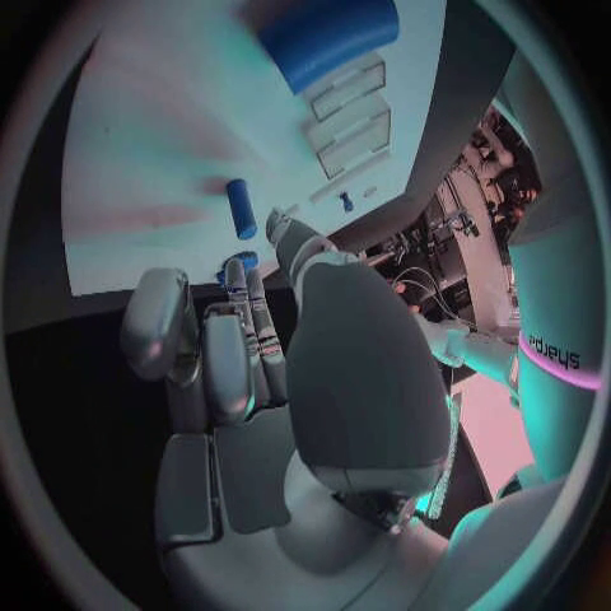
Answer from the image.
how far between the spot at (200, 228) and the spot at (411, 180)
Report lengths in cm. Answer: Just about 34.4 cm.
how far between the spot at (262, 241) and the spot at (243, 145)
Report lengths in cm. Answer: Just about 15.3 cm.
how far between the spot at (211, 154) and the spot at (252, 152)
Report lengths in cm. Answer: Just about 3.1 cm.
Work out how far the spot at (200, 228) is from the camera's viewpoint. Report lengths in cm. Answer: 15.5 cm from the camera.
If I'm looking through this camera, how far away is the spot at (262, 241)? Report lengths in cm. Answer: 25.1 cm, roughly.
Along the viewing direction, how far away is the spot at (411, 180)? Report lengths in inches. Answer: Looks like 9.6 in.
